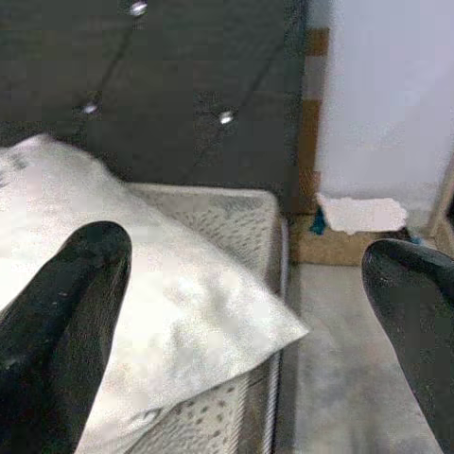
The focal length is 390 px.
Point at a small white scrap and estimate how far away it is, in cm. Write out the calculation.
Position in the image: (348, 215)
Edge pixels: (323, 213), (406, 218)
Size in pixels = √((406 - 323)² + (218 - 213)²) = 83 px
True size ≈ 24.0 cm
Distance from the camera = focal length · true size / size in pixels = 390 · 24.0 / 83 = 112.8 cm
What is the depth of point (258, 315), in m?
0.440
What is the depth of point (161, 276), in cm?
41.7
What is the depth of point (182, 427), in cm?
42.3
